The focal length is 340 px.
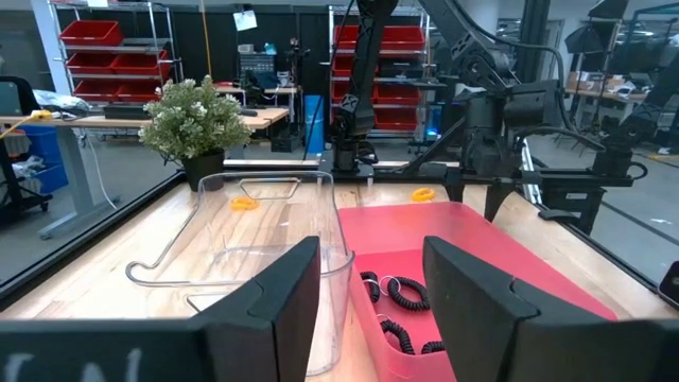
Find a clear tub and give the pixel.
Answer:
[265,229]

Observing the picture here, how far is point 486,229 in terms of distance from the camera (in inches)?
16.60

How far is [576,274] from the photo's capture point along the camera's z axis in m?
0.438

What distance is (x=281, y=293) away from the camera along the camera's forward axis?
0.068 meters

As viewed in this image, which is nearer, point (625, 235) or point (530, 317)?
point (530, 317)

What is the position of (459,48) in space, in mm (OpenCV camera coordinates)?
(182, -226, 530)

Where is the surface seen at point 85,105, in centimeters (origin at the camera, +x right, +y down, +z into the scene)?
(-155.3, -53.4, 205.1)

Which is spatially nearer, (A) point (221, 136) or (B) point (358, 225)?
(B) point (358, 225)

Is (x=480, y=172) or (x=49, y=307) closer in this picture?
(x=49, y=307)

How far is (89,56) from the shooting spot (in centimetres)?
354.1

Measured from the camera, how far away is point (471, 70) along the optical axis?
1.701ft

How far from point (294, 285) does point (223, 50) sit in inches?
157.12

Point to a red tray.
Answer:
(509, 264)

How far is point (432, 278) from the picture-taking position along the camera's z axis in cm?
9.7

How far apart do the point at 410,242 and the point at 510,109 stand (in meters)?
0.243

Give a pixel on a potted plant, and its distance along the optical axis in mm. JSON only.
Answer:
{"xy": [196, 121], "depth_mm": 622}

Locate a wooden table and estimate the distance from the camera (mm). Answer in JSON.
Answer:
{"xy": [96, 277], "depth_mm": 424}

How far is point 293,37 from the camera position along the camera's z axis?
3518 millimetres

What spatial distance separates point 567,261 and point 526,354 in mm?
497

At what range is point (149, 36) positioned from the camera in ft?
11.653

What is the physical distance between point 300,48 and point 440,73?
146.0 centimetres
